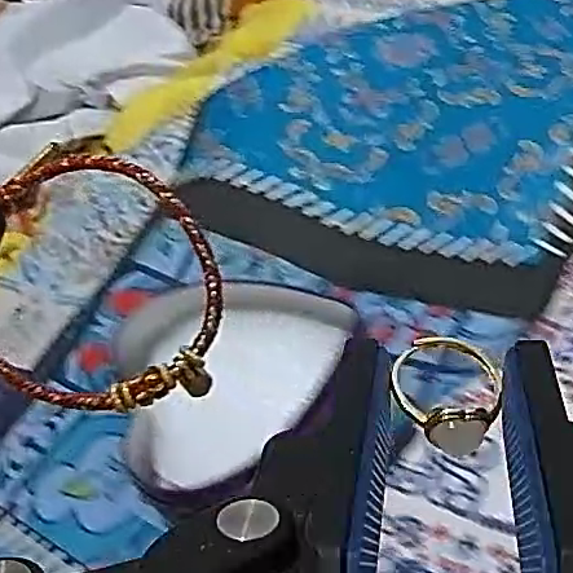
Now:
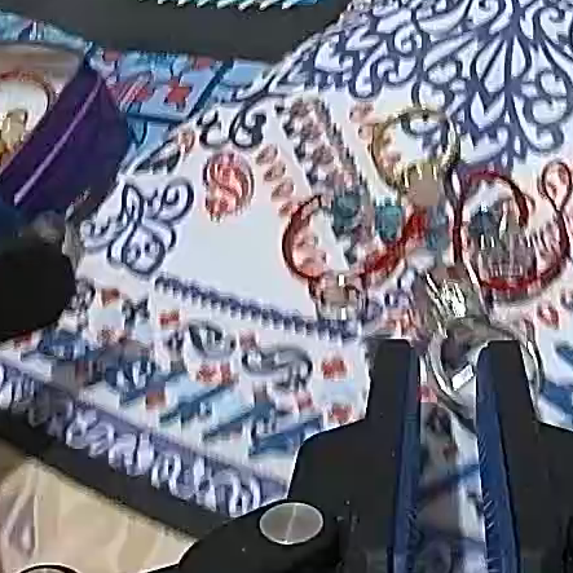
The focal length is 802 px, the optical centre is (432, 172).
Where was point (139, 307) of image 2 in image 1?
[468, 542]
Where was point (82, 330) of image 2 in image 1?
[422, 561]
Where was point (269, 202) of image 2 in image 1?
hidden
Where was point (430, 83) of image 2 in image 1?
out of view
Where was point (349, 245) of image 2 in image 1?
out of view
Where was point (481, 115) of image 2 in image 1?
out of view
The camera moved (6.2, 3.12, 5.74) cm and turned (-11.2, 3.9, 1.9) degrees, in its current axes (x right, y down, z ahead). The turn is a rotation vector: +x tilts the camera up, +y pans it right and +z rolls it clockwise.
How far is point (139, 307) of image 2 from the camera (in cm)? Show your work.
Same point in image 1: (468, 542)
Lens distortion: too large to triangulate
Depth by eye ~ 16.5 cm
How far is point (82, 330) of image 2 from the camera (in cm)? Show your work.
Same point in image 1: (422, 561)
Lens distortion: too large to triangulate
Depth by eye ~ 16.0 cm
